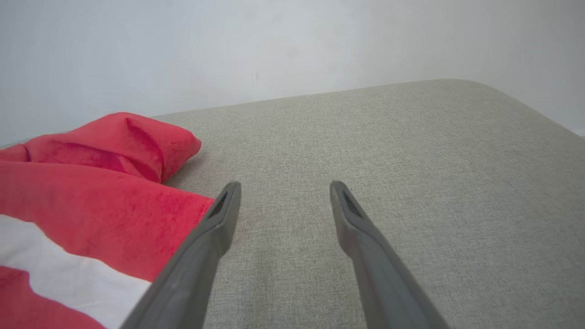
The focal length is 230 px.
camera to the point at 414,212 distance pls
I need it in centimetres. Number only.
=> 17.5
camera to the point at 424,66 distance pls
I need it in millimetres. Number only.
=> 508
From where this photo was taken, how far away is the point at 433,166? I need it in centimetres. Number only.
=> 21.0
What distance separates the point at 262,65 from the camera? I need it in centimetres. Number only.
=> 50.3
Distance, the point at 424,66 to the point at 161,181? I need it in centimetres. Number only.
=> 57.7
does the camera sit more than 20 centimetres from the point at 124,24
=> yes
